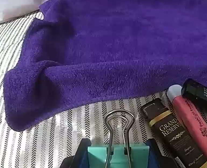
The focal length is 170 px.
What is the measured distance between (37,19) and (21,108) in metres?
0.112

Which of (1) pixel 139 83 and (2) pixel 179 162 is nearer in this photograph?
(2) pixel 179 162

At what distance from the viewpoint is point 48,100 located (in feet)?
0.448

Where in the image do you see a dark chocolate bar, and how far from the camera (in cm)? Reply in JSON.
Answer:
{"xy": [174, 135], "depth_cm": 11.7}

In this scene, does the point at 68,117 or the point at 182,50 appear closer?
the point at 68,117

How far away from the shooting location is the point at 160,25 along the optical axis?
23.2 centimetres

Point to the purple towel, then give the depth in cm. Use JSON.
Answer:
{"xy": [134, 51], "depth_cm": 19.1}

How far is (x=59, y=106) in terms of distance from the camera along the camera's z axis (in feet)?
0.480

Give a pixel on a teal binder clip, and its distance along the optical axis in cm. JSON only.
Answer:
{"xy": [118, 162], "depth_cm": 10.0}

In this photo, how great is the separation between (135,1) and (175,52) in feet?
0.454

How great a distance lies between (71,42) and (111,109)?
0.357 ft

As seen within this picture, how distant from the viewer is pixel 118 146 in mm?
106

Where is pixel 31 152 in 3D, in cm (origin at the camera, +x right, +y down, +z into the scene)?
(-6.3, 5.7, 12.3)

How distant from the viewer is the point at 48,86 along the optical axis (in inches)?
5.12

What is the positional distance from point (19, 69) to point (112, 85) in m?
0.079

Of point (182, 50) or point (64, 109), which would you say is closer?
point (64, 109)

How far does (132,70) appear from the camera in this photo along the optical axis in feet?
0.430

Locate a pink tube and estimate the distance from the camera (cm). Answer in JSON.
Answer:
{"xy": [195, 127], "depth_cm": 12.0}

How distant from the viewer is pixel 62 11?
0.233 m

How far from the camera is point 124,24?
23.1 cm

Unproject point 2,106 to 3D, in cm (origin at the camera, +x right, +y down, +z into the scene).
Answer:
(-11.1, 2.2, 15.7)
